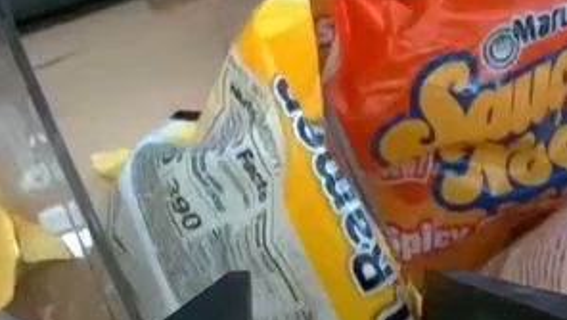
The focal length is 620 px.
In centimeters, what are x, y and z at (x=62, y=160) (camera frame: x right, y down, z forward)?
(-7.2, 0.0, 20.1)

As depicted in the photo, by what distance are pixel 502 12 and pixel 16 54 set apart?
150 millimetres

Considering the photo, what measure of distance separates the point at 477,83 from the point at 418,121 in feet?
0.059

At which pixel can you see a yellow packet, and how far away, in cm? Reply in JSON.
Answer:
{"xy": [313, 282], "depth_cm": 10.9}

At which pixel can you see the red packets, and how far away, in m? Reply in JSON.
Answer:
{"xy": [525, 129], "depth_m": 0.173}

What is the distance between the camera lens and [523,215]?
0.597 ft

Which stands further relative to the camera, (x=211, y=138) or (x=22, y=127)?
(x=22, y=127)

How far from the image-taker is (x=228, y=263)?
0.403 ft

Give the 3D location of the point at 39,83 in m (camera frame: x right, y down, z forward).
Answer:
(-0.082, -0.026, 0.209)

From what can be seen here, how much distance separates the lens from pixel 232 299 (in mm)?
90

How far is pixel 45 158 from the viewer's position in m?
0.200

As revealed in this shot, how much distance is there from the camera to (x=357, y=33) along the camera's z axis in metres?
0.151

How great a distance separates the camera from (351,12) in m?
0.152

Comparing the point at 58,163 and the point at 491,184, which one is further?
the point at 58,163

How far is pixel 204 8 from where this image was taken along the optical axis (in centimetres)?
22.9

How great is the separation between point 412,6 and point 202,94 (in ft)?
0.301

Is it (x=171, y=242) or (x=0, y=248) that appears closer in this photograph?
(x=0, y=248)

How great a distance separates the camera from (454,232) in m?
0.180

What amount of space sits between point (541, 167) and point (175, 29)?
13.2 cm
